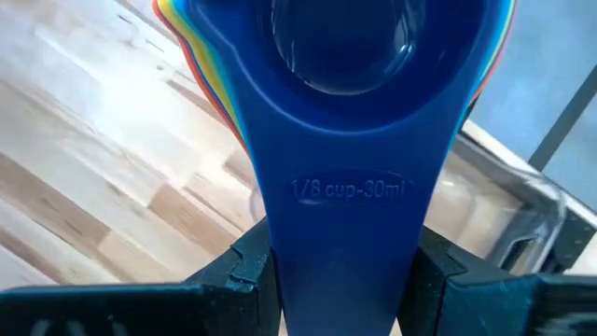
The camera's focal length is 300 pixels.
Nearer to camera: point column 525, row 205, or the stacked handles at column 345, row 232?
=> the stacked handles at column 345, row 232
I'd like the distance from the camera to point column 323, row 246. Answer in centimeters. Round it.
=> 8 cm
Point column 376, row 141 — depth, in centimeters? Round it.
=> 6 cm
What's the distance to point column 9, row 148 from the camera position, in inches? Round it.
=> 14 in
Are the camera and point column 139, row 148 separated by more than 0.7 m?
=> no
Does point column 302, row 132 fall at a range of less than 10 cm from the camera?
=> yes
